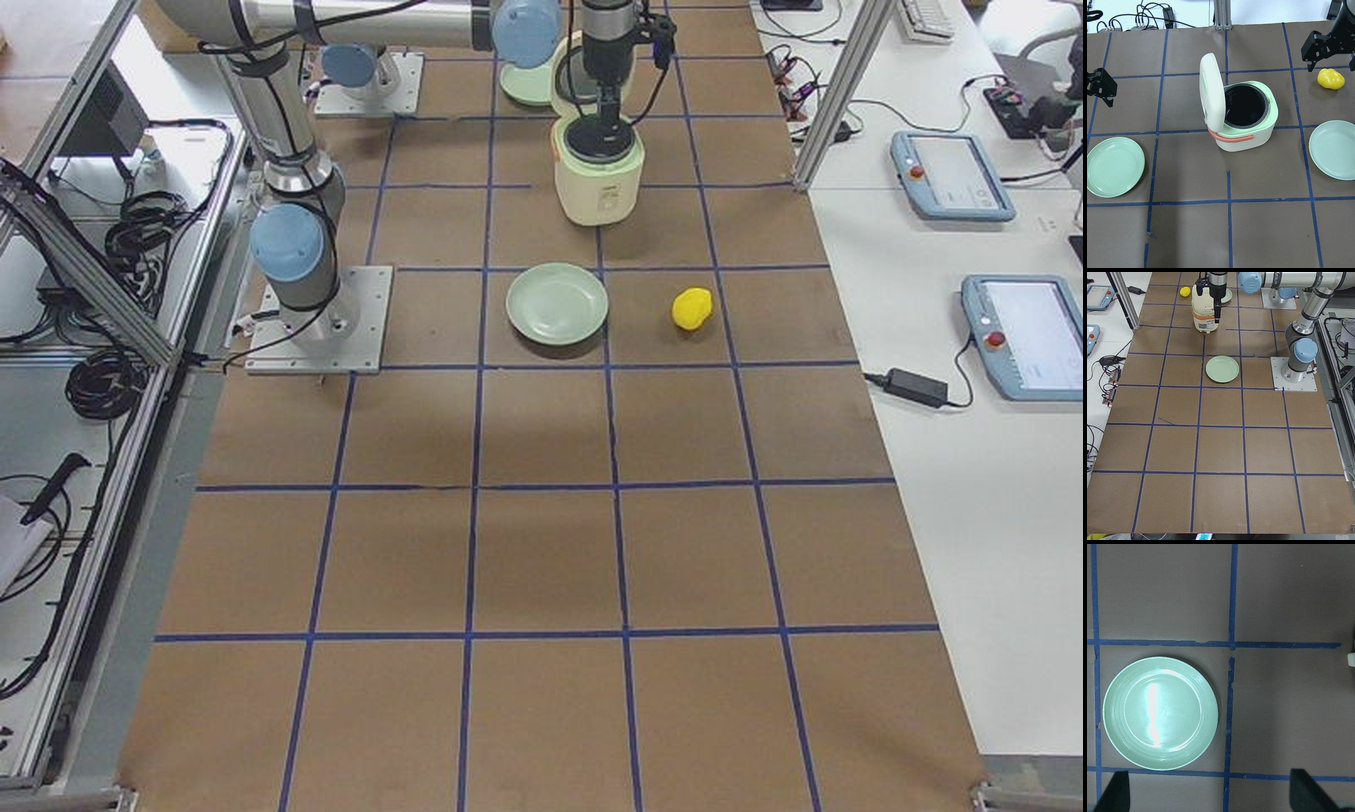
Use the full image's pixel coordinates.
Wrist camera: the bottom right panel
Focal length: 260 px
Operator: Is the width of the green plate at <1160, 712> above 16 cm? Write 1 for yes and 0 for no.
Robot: 1
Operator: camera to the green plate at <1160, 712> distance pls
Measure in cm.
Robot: approximately 48.3 cm
